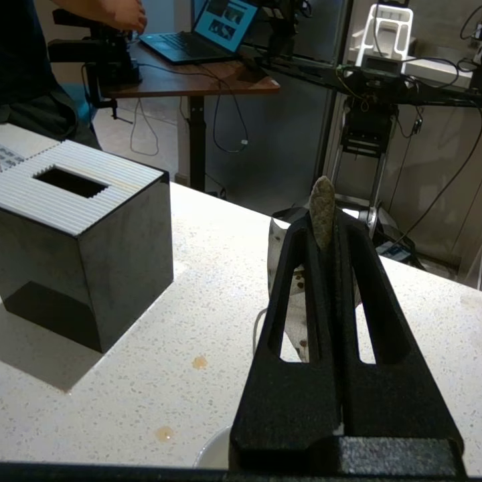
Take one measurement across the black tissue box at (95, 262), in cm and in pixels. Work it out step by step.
Physical span ≈ 20.7 cm
Endpoints: (47, 150), (125, 331)
Span in pixels = √((125 − 47)² + (331 − 150)²) = 197 px
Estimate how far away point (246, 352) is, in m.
0.471
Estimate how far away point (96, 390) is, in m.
0.413
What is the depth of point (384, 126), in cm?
126.9
